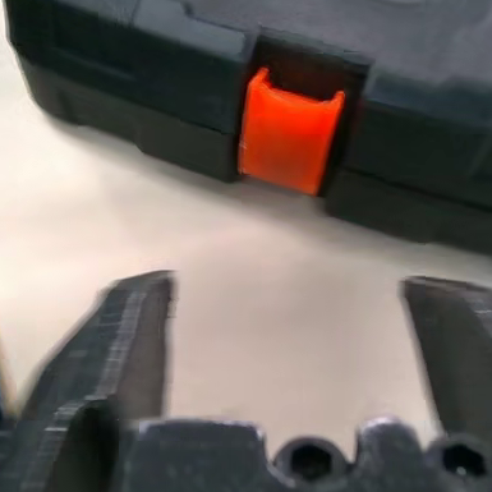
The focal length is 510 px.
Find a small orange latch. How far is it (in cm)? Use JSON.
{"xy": [289, 127], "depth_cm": 15.2}
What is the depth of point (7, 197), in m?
0.178
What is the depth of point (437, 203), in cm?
16.0
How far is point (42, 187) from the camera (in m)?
0.183
